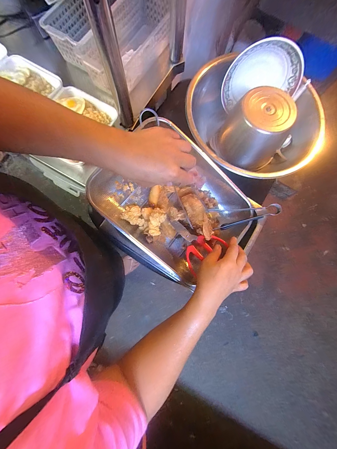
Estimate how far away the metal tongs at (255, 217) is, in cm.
42.9
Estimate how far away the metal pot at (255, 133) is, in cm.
49.5
